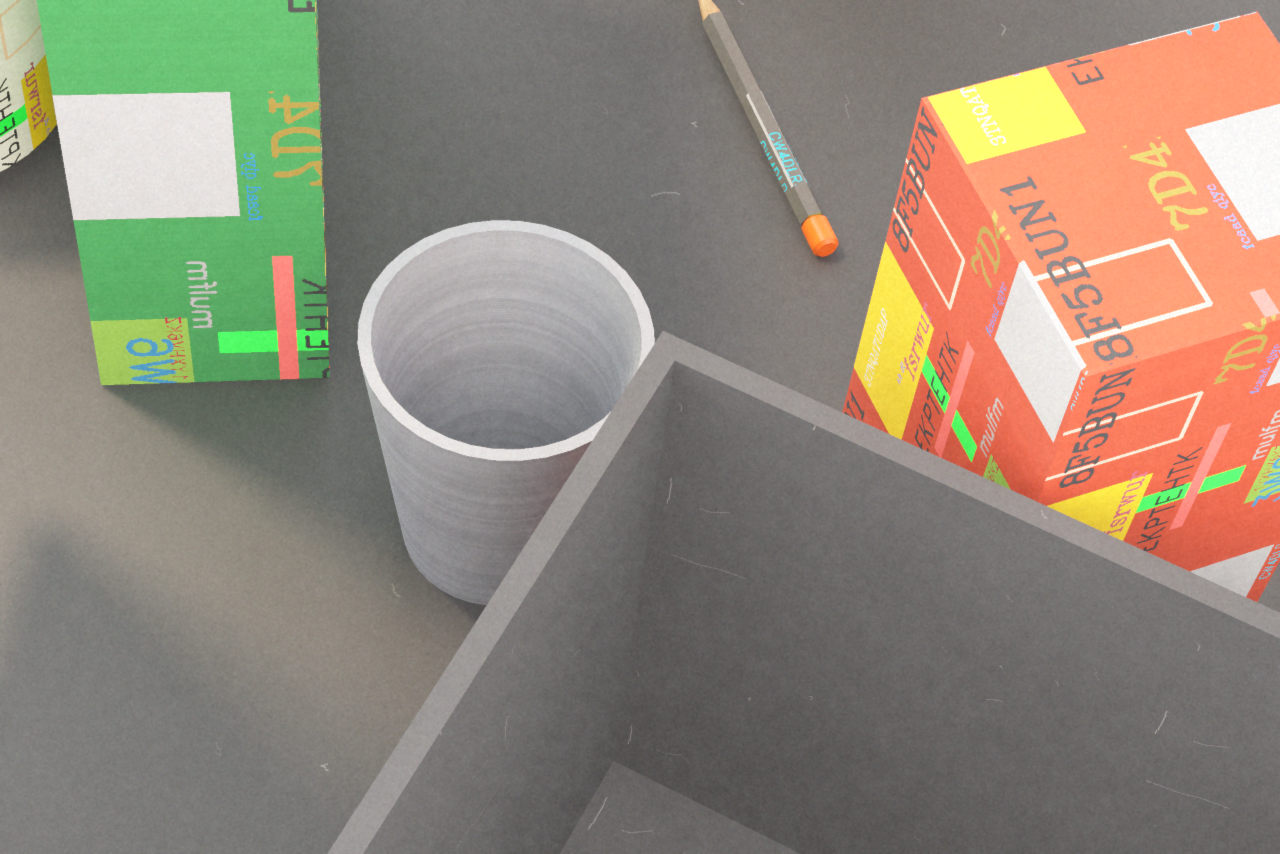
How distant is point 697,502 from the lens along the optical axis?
516 mm

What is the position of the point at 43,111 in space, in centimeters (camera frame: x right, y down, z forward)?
(-16.4, -8.7, 70.3)

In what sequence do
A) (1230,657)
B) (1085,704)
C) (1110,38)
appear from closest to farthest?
(1230,657), (1085,704), (1110,38)

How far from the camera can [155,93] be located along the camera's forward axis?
0.581 metres

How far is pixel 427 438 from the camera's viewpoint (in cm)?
57.4

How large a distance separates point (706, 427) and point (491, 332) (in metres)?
0.150

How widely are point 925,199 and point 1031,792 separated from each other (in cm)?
13.2

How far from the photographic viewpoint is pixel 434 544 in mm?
624

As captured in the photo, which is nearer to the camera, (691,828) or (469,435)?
(691,828)

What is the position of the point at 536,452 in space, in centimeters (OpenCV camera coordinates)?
(-2.3, 0.6, 57.4)

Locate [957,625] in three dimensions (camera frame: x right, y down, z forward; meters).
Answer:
(0.063, 0.039, 0.505)

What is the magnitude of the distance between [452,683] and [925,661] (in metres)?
0.120

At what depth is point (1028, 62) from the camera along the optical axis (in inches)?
30.09

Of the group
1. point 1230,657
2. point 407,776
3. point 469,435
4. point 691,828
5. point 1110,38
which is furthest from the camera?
point 1110,38

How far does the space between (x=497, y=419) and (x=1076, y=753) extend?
0.199 m

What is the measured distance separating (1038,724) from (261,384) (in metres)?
0.251

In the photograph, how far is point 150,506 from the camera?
65.4 centimetres

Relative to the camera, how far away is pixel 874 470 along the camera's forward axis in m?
0.479

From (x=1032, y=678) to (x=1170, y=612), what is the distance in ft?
0.149

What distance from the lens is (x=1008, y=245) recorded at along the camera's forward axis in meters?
0.464

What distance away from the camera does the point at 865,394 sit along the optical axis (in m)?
0.553

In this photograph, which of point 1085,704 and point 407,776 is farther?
point 1085,704
